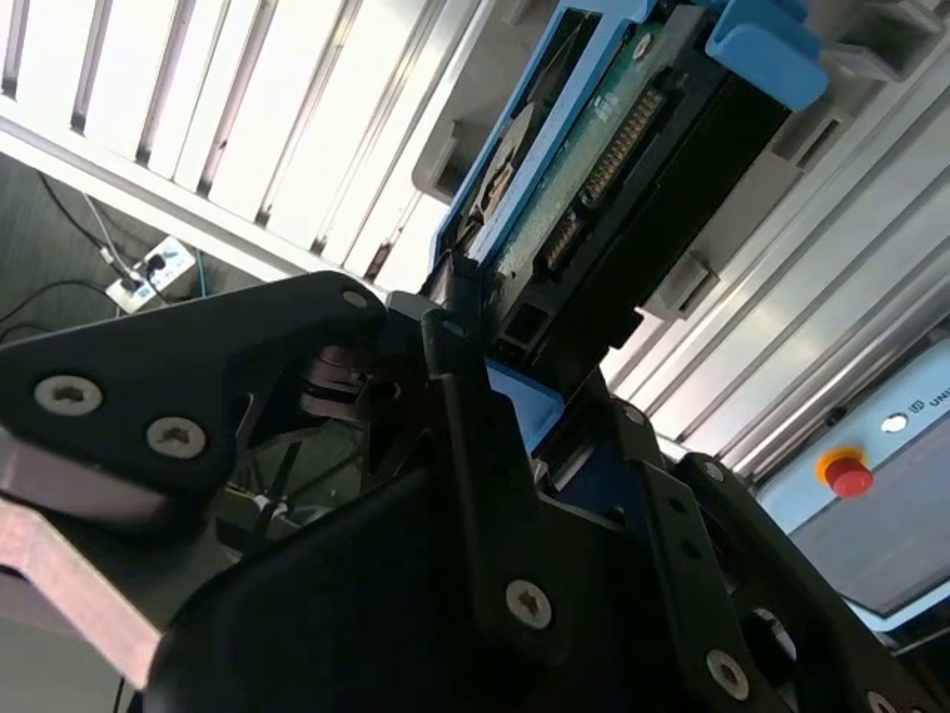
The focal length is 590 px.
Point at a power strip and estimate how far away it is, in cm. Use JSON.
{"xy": [175, 259], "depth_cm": 128.6}
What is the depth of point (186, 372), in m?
0.077
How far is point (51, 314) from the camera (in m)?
1.391
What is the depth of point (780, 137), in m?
0.347
